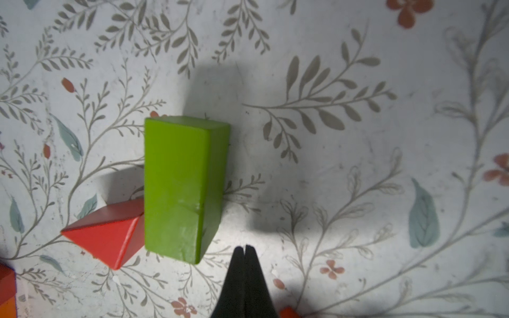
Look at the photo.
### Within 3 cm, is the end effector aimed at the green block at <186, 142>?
No

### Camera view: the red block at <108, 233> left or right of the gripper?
Left

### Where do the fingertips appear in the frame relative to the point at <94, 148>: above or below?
Below

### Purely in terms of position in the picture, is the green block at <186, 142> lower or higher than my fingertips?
Higher

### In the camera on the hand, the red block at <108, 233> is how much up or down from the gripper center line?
1.2 cm up

